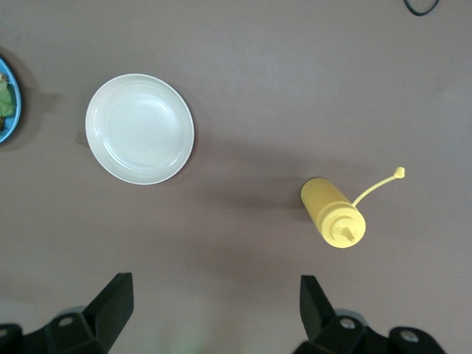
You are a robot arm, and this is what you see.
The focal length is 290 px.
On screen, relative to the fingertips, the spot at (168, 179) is higher.
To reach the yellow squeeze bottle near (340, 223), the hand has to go right.
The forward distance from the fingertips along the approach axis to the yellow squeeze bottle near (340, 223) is 19 centimetres.
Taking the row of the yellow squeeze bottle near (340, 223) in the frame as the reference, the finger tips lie below it.
